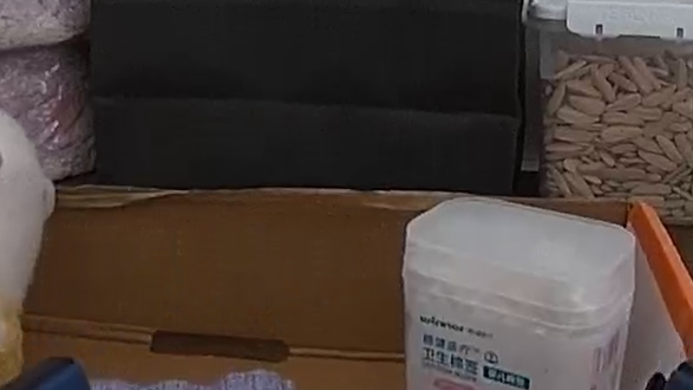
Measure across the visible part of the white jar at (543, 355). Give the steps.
Real span ≈ 6.4 cm
Endpoints: (406, 334), (620, 367)
Span in the image = sqrt((620 - 406)^2 + (367 - 334)^2) = 217 px
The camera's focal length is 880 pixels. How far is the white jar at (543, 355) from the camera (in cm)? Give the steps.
Distance from the camera = focal length * real span / span in the image = 880 * 6.4 / 217 = 26.0 cm
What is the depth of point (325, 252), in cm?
33.1
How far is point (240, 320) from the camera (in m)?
0.348
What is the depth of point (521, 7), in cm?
44.6
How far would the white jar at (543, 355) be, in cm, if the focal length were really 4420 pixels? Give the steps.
Distance from the camera = focal length * real span / span in the image = 4420 * 6.4 / 217 = 130.4 cm
